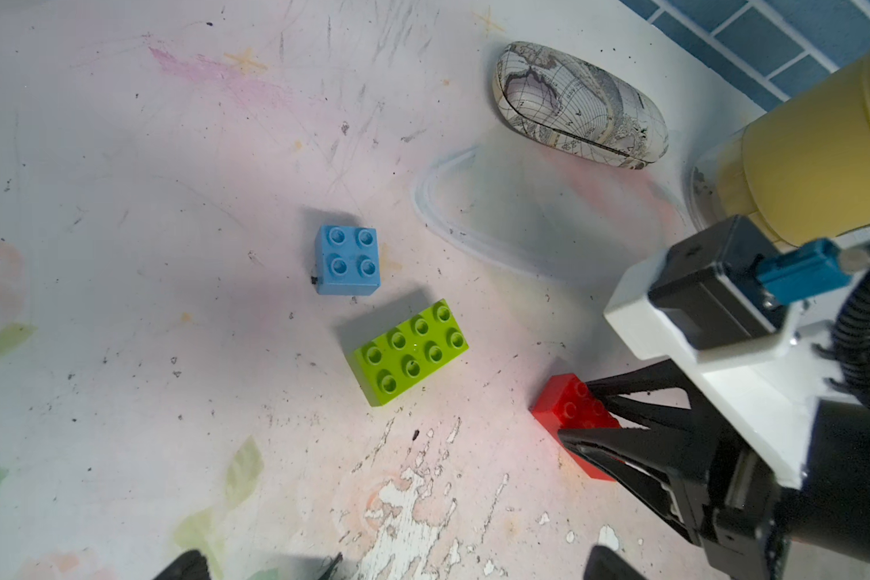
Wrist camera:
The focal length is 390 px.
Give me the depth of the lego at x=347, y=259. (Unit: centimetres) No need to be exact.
21 centimetres
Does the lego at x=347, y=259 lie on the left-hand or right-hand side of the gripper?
left
